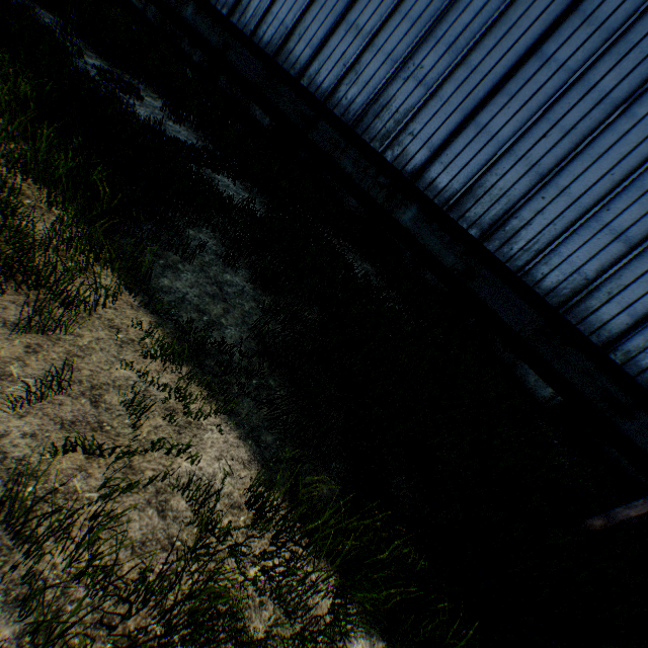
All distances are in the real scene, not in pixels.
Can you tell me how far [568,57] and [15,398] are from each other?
43.5 ft

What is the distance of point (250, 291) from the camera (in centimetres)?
489

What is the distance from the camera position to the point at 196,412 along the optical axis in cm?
288

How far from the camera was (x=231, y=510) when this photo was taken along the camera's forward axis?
2617 mm

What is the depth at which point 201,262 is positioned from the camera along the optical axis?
15.3 ft

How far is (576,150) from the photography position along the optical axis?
8.61 m

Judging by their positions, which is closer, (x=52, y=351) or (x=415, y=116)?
(x=52, y=351)

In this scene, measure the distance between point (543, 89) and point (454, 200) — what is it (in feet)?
11.7

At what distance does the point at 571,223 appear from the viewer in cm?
879

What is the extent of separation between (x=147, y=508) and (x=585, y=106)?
41.1 feet

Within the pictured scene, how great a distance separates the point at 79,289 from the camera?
2.88 metres

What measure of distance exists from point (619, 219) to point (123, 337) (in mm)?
11327

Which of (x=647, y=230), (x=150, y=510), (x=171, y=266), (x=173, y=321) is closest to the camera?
(x=150, y=510)

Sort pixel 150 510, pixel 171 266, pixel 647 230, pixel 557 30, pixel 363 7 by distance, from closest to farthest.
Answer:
pixel 150 510 → pixel 171 266 → pixel 647 230 → pixel 557 30 → pixel 363 7

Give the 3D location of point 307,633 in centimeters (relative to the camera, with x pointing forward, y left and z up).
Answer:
(235, 12, -225)

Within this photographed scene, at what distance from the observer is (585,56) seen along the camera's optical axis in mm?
8570

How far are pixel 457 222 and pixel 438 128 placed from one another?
304 cm

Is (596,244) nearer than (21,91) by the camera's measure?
No

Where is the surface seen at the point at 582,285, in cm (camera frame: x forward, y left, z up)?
(874, -698, 105)

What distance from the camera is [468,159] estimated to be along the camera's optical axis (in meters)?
9.68

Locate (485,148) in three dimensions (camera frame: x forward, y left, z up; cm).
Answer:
(951, -474, 516)

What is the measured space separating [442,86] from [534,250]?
18.7 feet

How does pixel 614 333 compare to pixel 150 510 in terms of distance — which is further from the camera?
pixel 614 333
